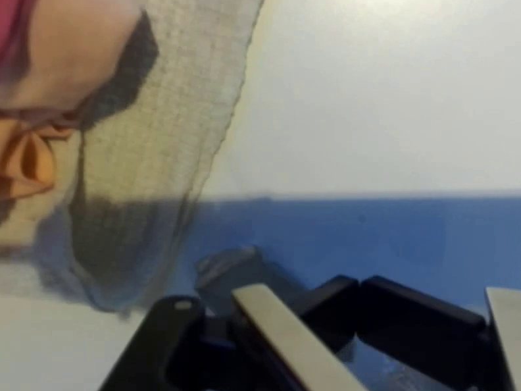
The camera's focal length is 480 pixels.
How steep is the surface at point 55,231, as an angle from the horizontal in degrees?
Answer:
30°
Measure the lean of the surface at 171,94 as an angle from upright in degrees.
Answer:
84°
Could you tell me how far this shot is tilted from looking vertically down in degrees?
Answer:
16°
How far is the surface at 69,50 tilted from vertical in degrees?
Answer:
60°
